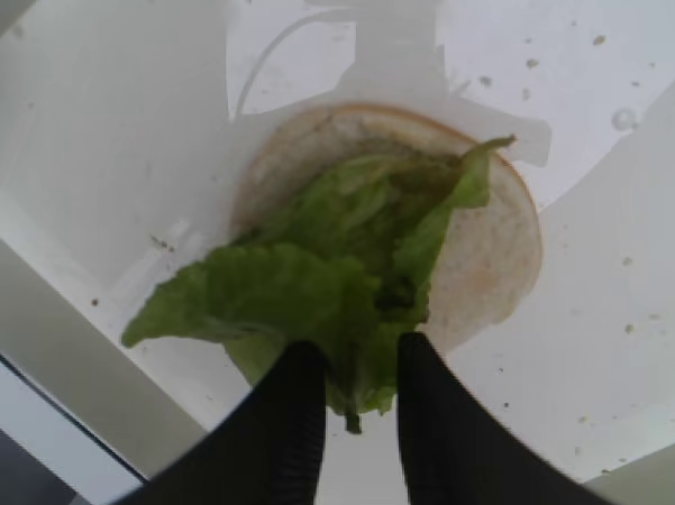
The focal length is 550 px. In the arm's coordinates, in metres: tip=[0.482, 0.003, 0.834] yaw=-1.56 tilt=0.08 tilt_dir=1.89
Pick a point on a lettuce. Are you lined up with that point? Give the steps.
Lettuce: at (327, 276)
Going straight down, the gripper lands at: (374, 258)
Gap right in the image ≈ -0.008 m
Gap up in the image ≈ 0.023 m, after correcting for the viewing angle (in raw pixels, the point is below the landing spot)
Image right, in the arm's axes = (cos(yaw), sin(yaw)) = (cos(-1.56), sin(-1.56)) = (0.011, -1.000)
Image up, in the arm's axes = (-sin(yaw), cos(yaw)) = (1.000, 0.011)
Move = gap right × image right + gap up × image up = -0.008 × (0.011, -1.000) + 0.023 × (1.000, 0.011) = (0.023, 0.008) m
New position = tip + move = (0.482, 0.003) + (0.023, 0.008) = (0.505, 0.011) m
Length of the move = √(0.023² + 0.008²) = 0.024 m
Lined up (within 0.02 m)? 0.024 ≥ 0.02, so no
